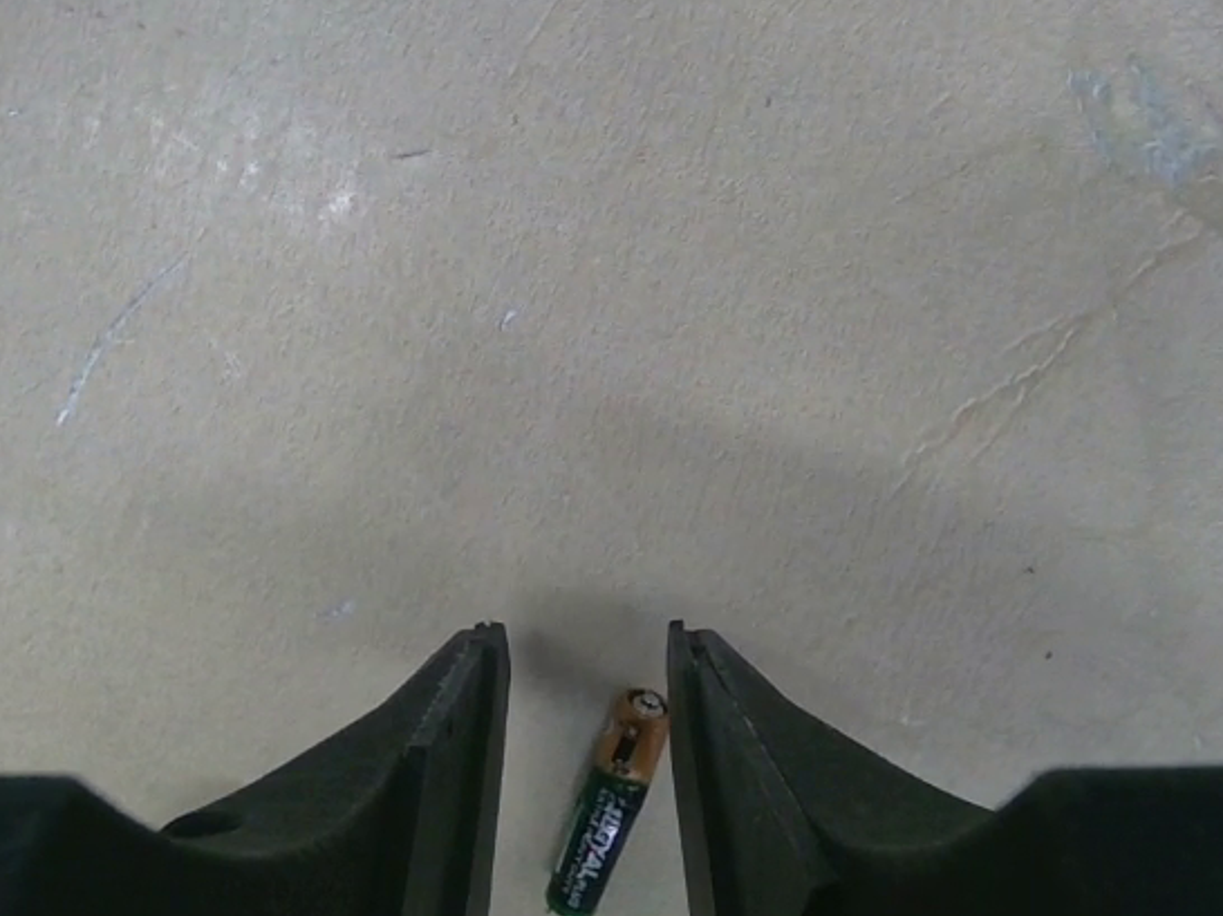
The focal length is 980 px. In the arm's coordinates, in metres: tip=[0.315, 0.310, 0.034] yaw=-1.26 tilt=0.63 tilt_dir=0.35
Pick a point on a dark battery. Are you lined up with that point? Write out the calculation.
Dark battery: pixel (632, 744)
Where the gripper would land if lowered straight down: (592, 594)
Gap right in the image ≈ 0.007 m
Gap up in the image ≈ -0.024 m
Image right, in the arm's axes = (cos(yaw), sin(yaw)) = (cos(-1.26), sin(-1.26)) = (0.306, -0.952)
Image up, in the arm's axes = (-sin(yaw), cos(yaw)) = (0.952, 0.306)
Move = gap right × image right + gap up × image up = 0.007 × (0.306, -0.952) + (-0.024) × (0.952, 0.306) = (-0.021, -0.014) m
New position = tip + move = (0.315, 0.310) + (-0.021, -0.014) = (0.294, 0.296) m
Length of the move = √((-0.021)² + (-0.014)²) = 0.025 m
Lined up (within 0.02 m)? 0.025 ≥ 0.02, so no
